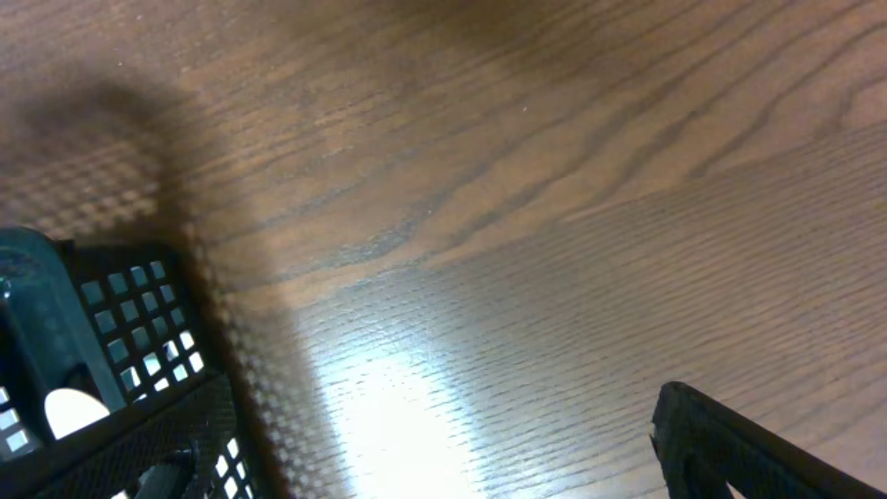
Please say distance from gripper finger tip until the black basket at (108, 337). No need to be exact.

Around 0.15 meters, I'd say.

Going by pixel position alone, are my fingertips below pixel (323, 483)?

No.

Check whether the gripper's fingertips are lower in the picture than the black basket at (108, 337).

Yes.

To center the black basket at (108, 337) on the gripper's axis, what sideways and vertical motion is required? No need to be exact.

Shift 0.13 meters to the left and 0.03 meters down.

